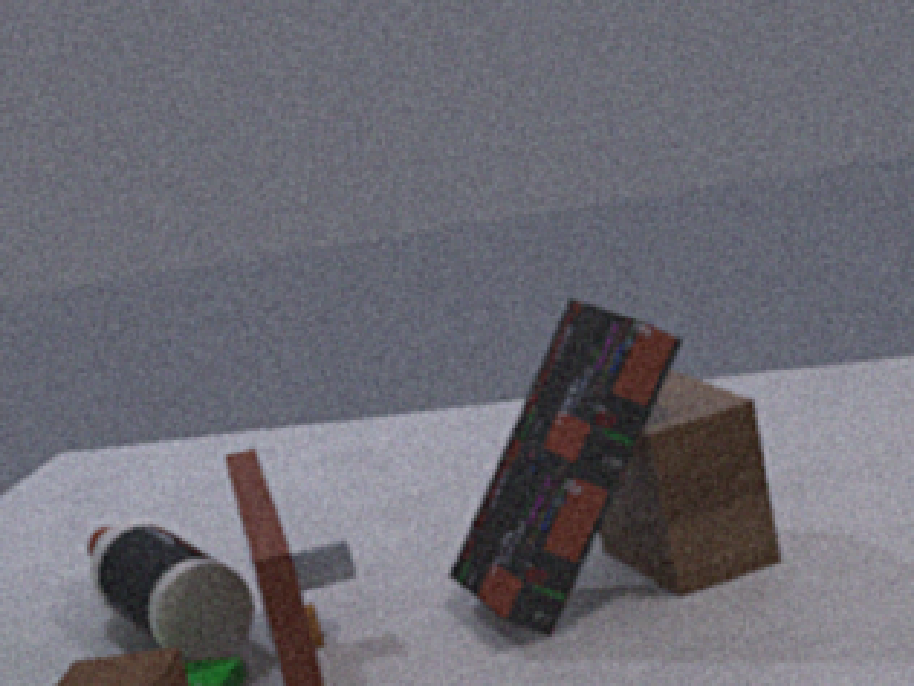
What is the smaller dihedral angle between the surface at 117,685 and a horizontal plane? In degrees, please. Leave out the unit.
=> 0
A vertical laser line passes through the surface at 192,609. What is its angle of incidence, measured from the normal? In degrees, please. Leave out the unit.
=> 90
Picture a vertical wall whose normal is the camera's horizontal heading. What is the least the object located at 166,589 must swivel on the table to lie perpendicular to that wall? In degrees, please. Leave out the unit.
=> 26
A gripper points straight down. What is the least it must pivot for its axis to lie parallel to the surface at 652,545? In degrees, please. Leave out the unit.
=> 0
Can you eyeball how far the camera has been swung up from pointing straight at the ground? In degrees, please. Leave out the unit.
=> 76
